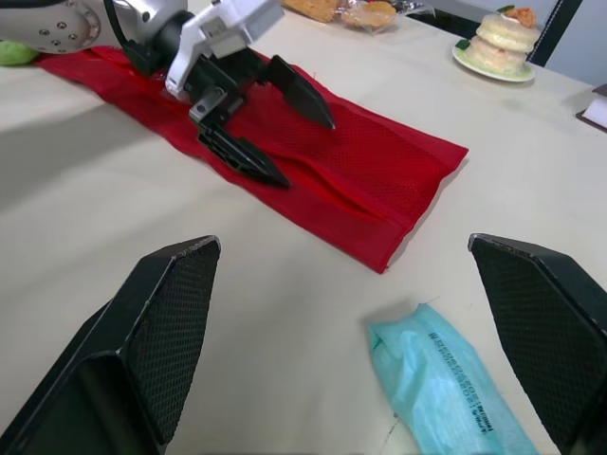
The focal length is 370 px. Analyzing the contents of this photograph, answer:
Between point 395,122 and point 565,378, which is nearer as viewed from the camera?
point 565,378

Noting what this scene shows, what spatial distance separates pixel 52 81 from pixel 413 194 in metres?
0.349

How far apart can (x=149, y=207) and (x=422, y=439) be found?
0.211m

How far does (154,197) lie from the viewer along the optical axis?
25.8 centimetres

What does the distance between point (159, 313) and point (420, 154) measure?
0.986 feet

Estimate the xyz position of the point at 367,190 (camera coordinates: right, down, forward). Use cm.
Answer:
(4.8, -2.8, 28.4)

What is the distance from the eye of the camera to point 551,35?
2.167ft

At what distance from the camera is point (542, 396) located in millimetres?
71

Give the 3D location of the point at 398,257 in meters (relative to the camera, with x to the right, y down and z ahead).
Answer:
(0.063, 0.021, 0.250)

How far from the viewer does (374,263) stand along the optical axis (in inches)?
9.48

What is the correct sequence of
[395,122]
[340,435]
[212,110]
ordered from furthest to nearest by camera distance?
[395,122] > [212,110] > [340,435]

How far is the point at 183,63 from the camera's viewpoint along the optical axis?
9.88 inches

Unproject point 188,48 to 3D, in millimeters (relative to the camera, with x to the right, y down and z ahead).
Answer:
(-77, -118, 244)

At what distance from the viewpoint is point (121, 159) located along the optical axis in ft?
0.925

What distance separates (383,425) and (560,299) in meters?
0.134

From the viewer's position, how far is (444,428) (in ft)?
0.522

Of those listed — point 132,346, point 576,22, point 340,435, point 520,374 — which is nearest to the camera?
point 132,346

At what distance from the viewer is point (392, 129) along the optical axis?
35.3 cm

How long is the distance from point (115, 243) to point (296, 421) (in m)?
0.150

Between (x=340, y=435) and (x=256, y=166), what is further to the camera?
(x=256, y=166)

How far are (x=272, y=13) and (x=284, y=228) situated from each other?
0.137 metres

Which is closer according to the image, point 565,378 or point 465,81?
point 565,378

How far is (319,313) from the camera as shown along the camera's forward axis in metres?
0.212
